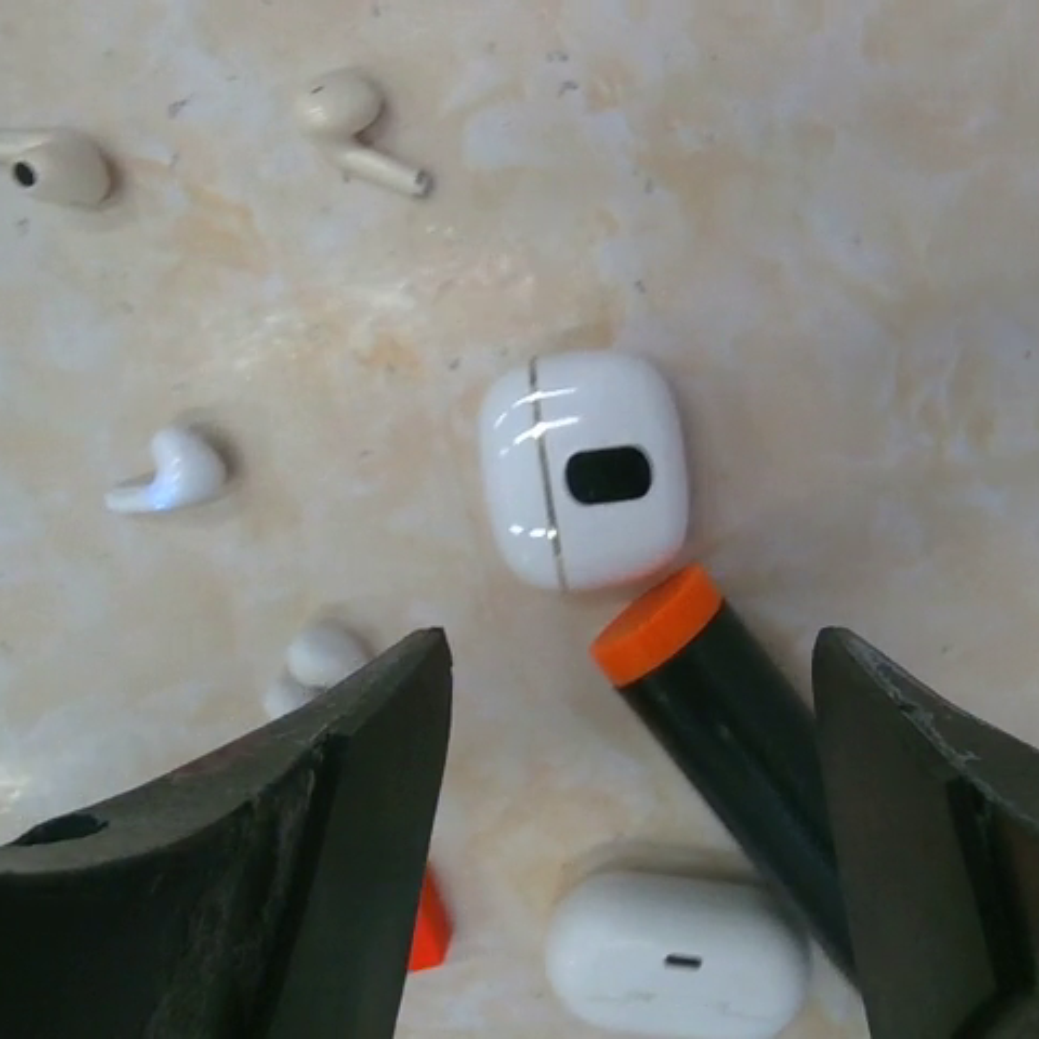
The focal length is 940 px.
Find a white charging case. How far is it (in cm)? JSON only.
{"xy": [678, 951], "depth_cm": 22.4}
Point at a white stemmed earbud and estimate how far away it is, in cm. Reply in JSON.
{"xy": [340, 98], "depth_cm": 20.0}
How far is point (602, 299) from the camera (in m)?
0.218
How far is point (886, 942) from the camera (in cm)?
10.5
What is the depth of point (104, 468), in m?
0.225
